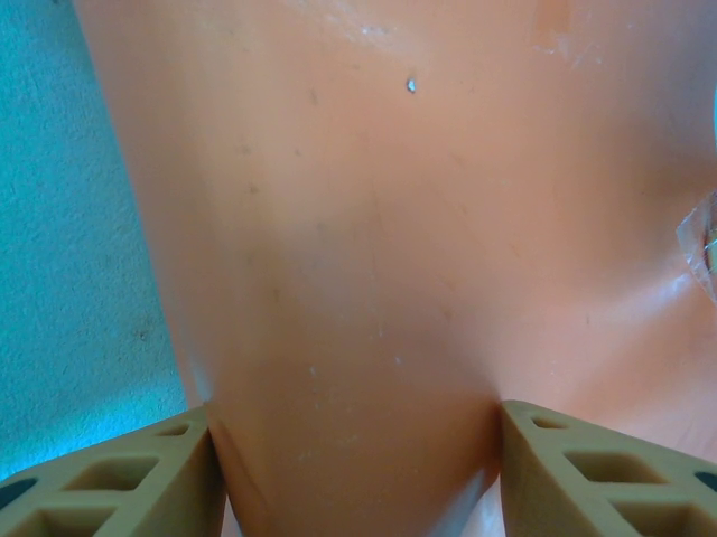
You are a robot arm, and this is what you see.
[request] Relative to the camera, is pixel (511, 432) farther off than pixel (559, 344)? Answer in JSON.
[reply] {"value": false}
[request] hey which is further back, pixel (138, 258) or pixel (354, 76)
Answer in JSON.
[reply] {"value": "pixel (138, 258)"}
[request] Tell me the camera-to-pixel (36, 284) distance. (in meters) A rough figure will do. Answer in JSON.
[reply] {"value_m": 0.10}
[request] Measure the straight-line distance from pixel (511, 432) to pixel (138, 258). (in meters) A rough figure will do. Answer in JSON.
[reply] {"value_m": 0.10}
